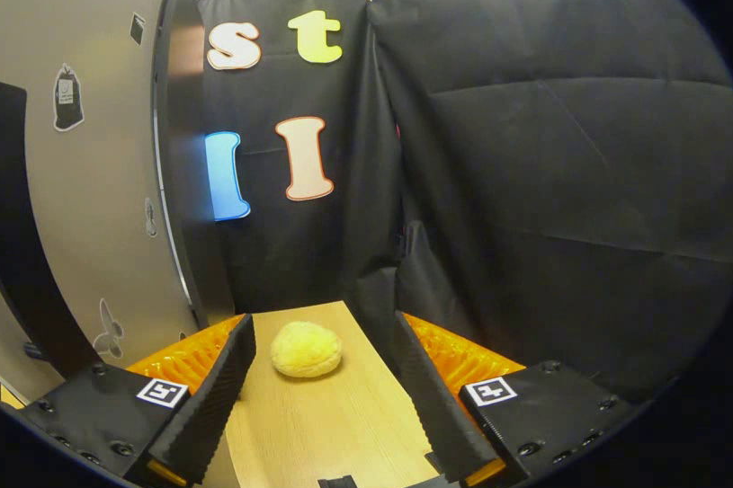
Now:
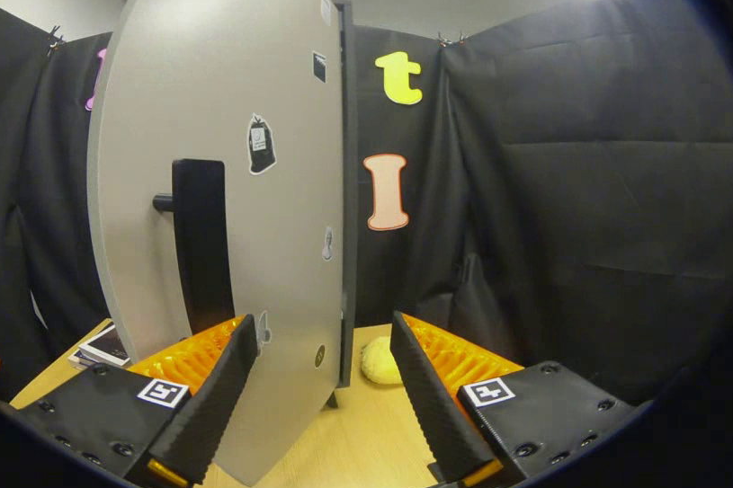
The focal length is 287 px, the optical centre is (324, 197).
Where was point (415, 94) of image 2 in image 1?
[334, 52]
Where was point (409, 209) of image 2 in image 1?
[334, 175]
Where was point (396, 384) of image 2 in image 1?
[307, 377]
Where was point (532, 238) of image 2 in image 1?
[474, 201]
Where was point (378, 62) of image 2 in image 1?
[291, 23]
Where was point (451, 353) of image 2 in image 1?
on the gripper
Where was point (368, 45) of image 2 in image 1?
[281, 8]
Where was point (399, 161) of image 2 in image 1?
[317, 123]
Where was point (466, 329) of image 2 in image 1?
[414, 306]
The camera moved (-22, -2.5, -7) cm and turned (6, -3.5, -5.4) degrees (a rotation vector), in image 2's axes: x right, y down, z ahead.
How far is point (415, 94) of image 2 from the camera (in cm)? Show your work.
Match in image 1: (334, 52)
Lens distortion: too large to triangulate
Estimated depth ≈ 104.2 cm
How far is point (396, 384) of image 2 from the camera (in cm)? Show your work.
Match in image 1: (307, 377)
Lens distortion: too large to triangulate
Estimated depth ≈ 52.6 cm
